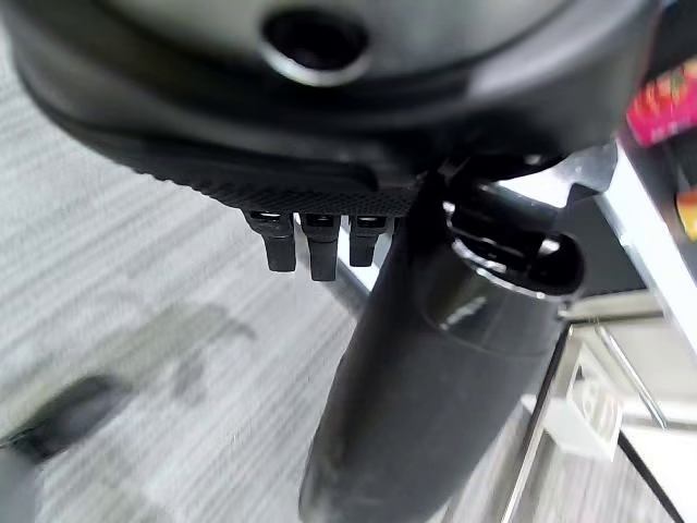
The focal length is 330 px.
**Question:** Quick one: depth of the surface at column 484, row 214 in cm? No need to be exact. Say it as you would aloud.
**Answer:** seven centimetres

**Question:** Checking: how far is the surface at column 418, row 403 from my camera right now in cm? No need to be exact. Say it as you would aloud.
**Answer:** eight centimetres

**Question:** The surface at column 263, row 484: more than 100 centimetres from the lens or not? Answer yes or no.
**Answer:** no

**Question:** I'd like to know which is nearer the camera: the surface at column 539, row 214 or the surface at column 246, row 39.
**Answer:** the surface at column 246, row 39

